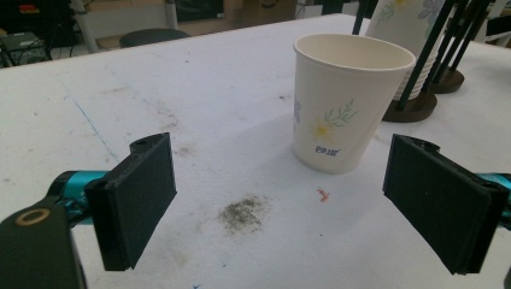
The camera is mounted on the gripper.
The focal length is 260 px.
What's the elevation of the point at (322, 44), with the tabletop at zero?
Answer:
around 2.9 inches
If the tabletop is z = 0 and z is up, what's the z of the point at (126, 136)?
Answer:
around 0.0 inches
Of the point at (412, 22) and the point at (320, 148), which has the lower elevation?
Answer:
the point at (320, 148)
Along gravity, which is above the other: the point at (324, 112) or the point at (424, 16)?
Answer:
the point at (424, 16)
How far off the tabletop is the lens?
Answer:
around 4.9 inches
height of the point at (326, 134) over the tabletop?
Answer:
around 1.3 inches
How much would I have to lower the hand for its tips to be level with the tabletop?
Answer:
around 2.1 inches
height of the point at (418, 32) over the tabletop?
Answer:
around 3.0 inches
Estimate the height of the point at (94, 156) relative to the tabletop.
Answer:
around 0.0 inches
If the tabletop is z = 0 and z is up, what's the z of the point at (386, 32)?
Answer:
around 2.9 inches
